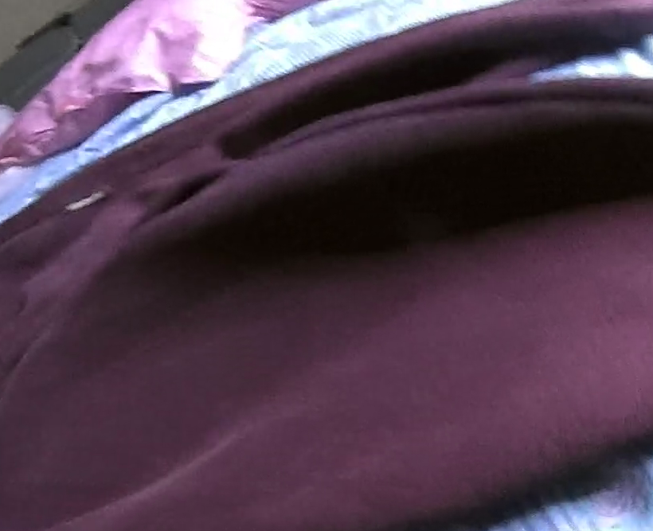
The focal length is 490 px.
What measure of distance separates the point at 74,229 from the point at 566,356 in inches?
14.62

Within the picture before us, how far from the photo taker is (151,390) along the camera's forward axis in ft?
0.672

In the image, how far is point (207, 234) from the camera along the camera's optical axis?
0.758 feet

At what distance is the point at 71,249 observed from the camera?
1.134ft

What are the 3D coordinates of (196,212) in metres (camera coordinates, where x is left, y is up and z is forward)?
(0.063, 0.028, 0.236)

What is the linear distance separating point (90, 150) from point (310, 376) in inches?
21.98

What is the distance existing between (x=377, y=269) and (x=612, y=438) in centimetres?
11.9

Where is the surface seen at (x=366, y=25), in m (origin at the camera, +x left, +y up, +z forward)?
(-0.046, 0.305, 0.560)

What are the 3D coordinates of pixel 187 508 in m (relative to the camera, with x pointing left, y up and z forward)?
(0.046, -0.076, 0.140)

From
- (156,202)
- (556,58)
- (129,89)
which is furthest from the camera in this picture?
(129,89)

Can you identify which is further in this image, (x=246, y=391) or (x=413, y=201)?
(x=413, y=201)

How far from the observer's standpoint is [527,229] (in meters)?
0.202

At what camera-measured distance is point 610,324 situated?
0.154 meters

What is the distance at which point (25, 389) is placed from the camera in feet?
0.757

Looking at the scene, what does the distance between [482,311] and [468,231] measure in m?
0.048

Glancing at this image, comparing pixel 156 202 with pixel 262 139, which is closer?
pixel 156 202

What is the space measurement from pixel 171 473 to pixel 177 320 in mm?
77

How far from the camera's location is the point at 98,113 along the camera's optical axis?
649mm

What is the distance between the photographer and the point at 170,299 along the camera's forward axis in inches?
9.04

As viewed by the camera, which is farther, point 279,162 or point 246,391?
point 279,162

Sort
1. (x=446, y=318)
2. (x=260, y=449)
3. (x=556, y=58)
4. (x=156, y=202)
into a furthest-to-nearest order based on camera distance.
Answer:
(x=556, y=58), (x=156, y=202), (x=446, y=318), (x=260, y=449)

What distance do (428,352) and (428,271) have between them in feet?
0.142

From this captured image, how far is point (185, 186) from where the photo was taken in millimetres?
263
